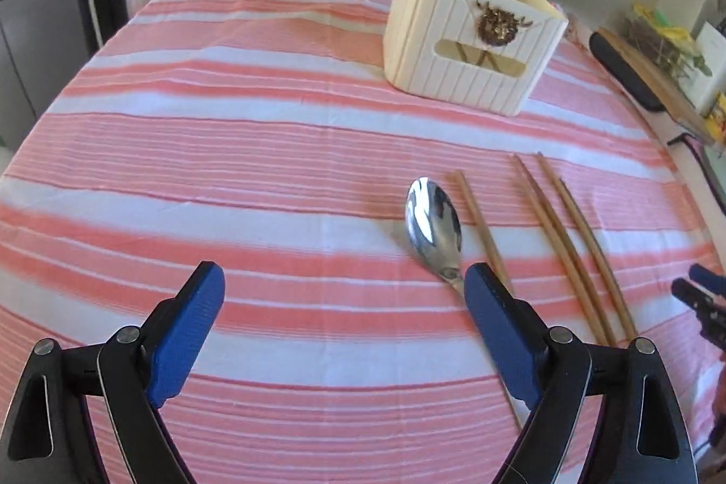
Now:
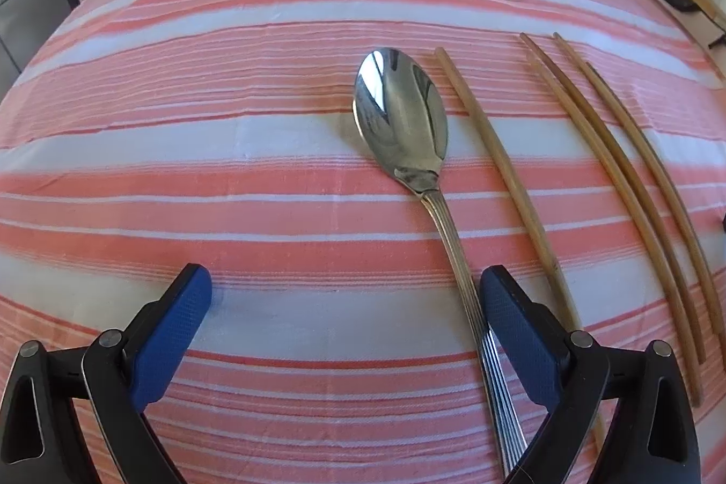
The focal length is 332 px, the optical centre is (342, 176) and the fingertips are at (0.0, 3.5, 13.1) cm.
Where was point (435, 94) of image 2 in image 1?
[455, 211]
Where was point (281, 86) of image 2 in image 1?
[347, 191]
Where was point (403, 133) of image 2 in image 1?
[438, 241]
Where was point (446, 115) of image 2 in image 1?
[461, 225]
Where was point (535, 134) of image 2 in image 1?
[518, 239]
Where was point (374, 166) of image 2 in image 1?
[417, 261]
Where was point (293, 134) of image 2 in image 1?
[362, 234]
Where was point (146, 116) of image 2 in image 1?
[233, 197]
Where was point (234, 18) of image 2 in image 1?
[297, 113]
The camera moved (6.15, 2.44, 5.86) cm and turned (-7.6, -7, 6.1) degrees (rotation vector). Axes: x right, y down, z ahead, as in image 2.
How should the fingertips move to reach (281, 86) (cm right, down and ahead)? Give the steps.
Match in image 1: (347, 191)
Lens distortion: small
With the camera's turn undone = (347, 191) rotated by (7.6, 7, -6.1) degrees = (387, 144)
Parallax in x = 387 - 281 = 106 px
Pixels from centre = 387 - 342 = 45 px
Depth = (focal length · move right - pixels from centre · move ahead) / parallax = (332 · 6.15 - 45 · 5.86) / 106 = (2041.8 - 263.7) / 106 = 1778.1 / 106 = 16.8 cm
Right of the camera ≈ -3.2 cm
Down from the camera ≈ -4.7 cm
Offset = (right, down, depth) - fingertips = (-3.2, -4.7, 16.8) - (0.0, 3.5, 13.1) = (-3.2, -8.2, 3.7) cm
Between the fingers? no
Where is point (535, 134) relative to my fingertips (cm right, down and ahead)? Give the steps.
Match in image 1: (518, 239)
Lens distortion: too large to triangulate
Depth by eye ≈ 14.4 cm
Right of the camera ≈ 9.6 cm
Down from the camera ≈ -2.1 cm
Offset = (right, down, depth) - fingertips = (9.6, -2.1, 14.4) - (0.0, 3.5, 13.1) = (9.6, -5.6, 1.3) cm
Between the fingers? no
